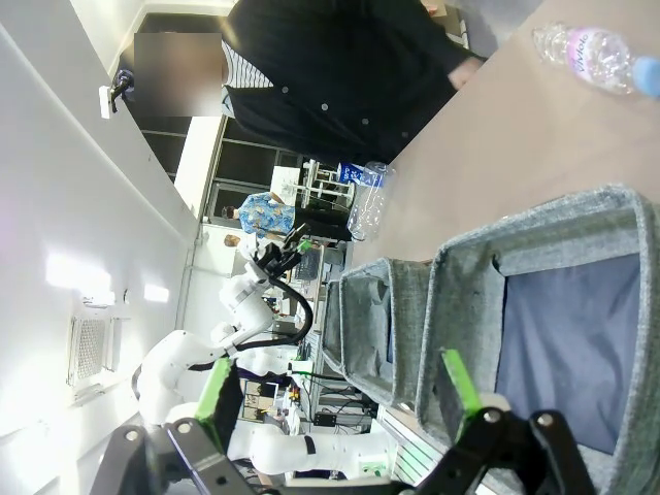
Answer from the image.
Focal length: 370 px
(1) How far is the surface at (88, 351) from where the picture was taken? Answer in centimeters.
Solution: Roughly 261.5 cm from the viewpoint.
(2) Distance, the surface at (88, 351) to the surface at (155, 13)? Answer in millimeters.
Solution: About 4631 mm apart.
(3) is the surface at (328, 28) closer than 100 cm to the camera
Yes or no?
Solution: yes
